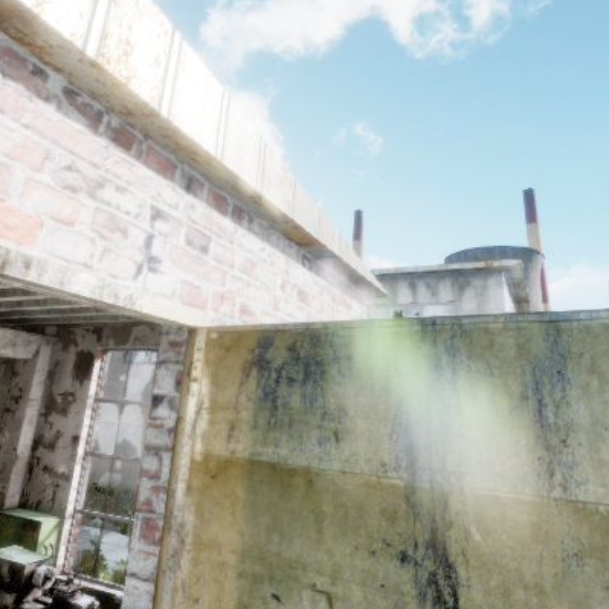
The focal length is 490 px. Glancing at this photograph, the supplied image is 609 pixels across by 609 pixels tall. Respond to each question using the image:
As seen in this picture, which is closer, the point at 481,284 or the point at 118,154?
the point at 118,154

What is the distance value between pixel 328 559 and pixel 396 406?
771 millimetres

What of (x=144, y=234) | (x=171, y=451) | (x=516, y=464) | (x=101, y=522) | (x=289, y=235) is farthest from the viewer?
(x=101, y=522)

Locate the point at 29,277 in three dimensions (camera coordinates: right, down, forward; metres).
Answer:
(-1.22, -0.14, 2.15)

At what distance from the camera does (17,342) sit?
7942 mm

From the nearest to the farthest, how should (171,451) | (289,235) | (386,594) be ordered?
1. (386,594)
2. (171,451)
3. (289,235)

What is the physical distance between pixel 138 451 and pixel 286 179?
59.5 ft

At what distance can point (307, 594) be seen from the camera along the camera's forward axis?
2.53 metres

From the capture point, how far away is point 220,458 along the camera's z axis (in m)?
2.92

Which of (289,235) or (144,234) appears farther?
(289,235)

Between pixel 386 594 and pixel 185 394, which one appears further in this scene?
pixel 185 394

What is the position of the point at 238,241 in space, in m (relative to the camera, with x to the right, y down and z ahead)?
(-0.51, -0.51, 3.74)

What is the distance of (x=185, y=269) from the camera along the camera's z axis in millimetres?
3148

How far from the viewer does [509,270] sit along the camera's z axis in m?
15.7

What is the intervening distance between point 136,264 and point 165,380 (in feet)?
2.93

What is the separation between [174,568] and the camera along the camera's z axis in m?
2.93

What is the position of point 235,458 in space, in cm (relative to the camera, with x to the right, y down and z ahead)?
(-39, 83, 287)

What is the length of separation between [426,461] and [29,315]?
6.86 metres

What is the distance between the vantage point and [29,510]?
26.0ft

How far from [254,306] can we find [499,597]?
2.43 meters

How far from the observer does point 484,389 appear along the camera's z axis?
228 centimetres

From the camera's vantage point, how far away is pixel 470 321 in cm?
236

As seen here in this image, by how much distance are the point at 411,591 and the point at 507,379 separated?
0.99 metres
